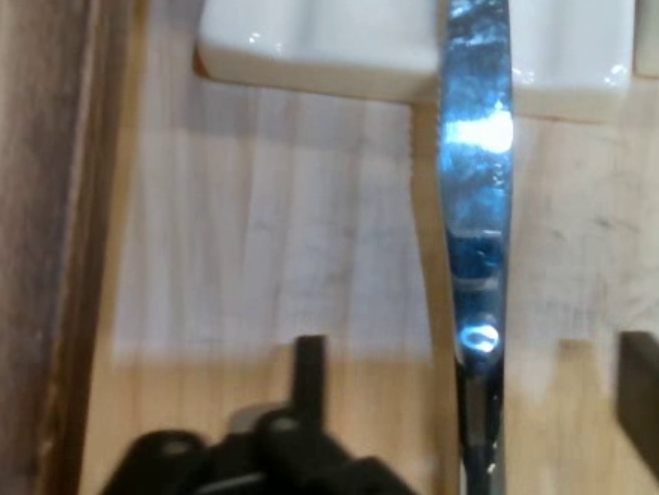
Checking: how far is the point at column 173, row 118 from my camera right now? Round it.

10in from the camera.

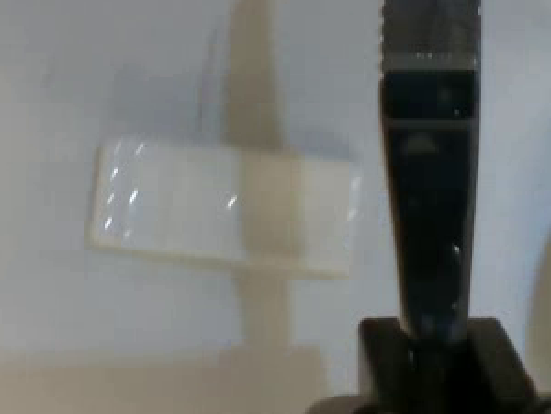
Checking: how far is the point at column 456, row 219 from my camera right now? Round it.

6in from the camera.

